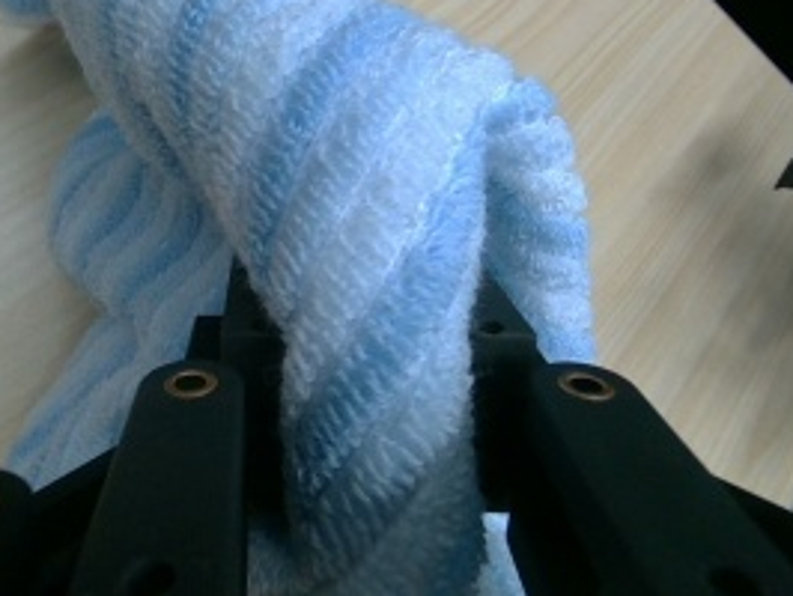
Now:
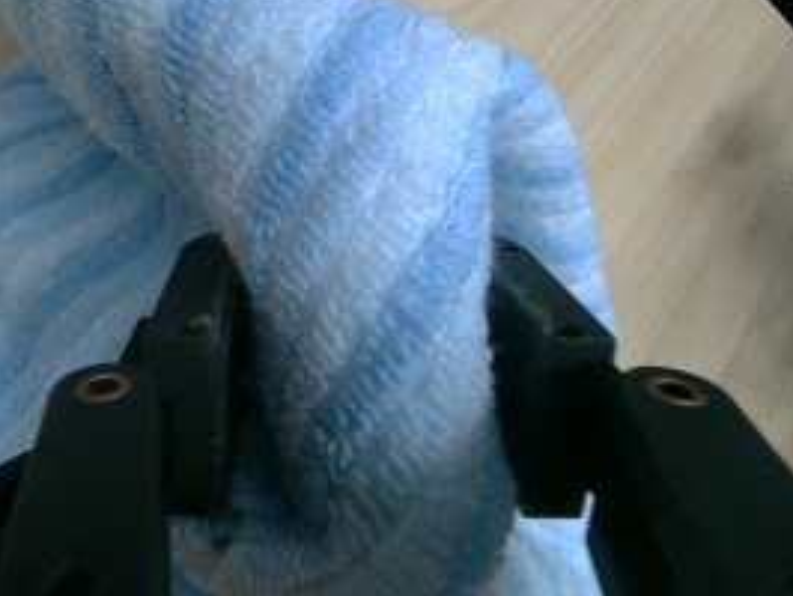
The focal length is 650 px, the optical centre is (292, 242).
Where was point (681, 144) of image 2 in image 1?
[664, 169]
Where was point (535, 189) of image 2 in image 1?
[512, 213]
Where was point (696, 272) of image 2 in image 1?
[675, 276]
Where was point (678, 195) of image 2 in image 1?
[660, 212]
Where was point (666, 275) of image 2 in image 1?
[648, 279]
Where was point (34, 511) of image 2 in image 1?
on the gripper
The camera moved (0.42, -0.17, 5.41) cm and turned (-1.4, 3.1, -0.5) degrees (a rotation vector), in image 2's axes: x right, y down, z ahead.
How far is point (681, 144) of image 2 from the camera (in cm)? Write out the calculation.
In image 1: (664, 169)
Lens distortion: small
Corrected for the turn = (664, 169) rotated by (1.4, -3.1, 0.5) degrees = (620, 158)
Shift in x = 620 - 681 = -61 px
Pixels from centre = 620 - 292 = 328 px
Depth = (focal length · move right - pixels from centre · move ahead) / shift = (650 · 0.42 - 328 · 5.41) / (-61) = (273 - 1774.48) / (-61) = -1501.48 / (-61) = 24.6 cm
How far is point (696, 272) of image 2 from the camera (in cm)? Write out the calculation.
In image 1: (675, 276)
Lens distortion: small
Corrected for the turn = (675, 276) rotated by (1.4, -3.1, 0.5) degrees = (628, 262)
Shift in x = 628 - 696 = -68 px
Pixels from centre = 628 - 292 = 336 px
Depth = (focal length · move right - pixels from centre · move ahead) / shift = (650 · 0.42 - 336 · 5.41) / (-68) = (273 - 1817.76) / (-68) = -1544.76 / (-68) = 22.7 cm
